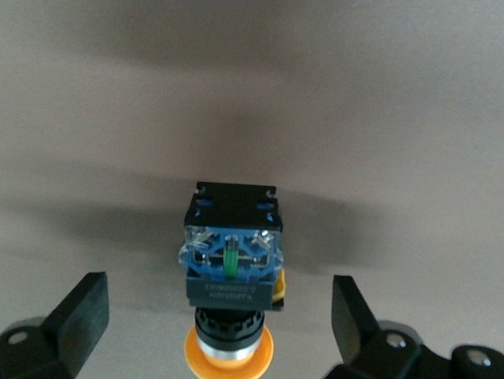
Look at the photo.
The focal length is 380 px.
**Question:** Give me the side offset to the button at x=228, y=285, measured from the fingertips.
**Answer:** 0.3 cm right

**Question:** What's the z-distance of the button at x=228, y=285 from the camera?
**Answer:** 14.1 cm

